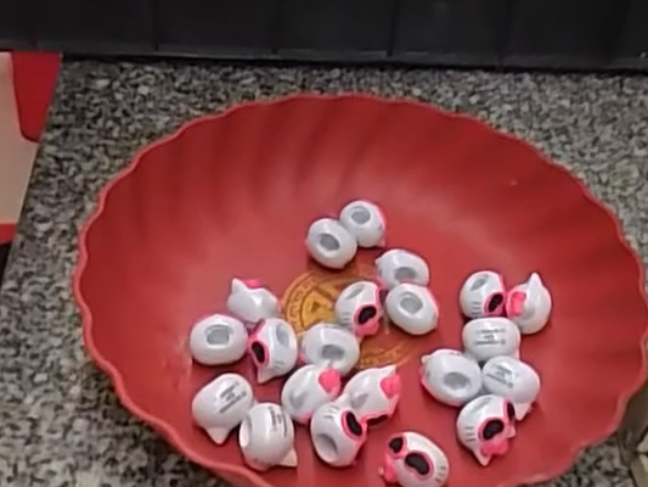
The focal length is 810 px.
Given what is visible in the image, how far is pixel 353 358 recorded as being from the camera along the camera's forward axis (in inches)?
13.95

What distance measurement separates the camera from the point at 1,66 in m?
2.06

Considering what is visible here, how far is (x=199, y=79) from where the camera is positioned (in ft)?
1.78

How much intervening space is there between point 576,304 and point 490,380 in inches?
2.71

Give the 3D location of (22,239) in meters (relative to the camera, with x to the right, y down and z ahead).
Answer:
(-0.155, -0.002, 0.417)

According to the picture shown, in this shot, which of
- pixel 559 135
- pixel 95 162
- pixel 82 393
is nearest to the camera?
pixel 82 393

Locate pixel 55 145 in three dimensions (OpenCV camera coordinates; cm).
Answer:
(-15.9, -5.8, 48.0)

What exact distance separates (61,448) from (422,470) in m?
0.15

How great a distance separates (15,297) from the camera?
388 millimetres

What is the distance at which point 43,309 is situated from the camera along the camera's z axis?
384mm

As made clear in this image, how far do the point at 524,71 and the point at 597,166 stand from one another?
11.0 centimetres

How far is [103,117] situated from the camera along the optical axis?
1.654 ft

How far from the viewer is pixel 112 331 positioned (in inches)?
14.05

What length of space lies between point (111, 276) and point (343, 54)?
274mm

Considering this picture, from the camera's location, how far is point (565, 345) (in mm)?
376

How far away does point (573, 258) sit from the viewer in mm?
398

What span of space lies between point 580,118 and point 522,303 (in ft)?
0.72

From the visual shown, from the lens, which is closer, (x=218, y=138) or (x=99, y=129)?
(x=218, y=138)

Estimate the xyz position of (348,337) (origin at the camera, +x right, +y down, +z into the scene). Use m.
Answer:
(0.011, 0.041, 0.352)

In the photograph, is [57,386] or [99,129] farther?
[99,129]

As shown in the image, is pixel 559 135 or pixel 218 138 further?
pixel 559 135

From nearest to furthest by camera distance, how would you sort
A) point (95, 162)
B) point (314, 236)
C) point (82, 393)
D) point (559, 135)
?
point (82, 393)
point (314, 236)
point (95, 162)
point (559, 135)

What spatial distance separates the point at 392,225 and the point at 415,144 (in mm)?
47
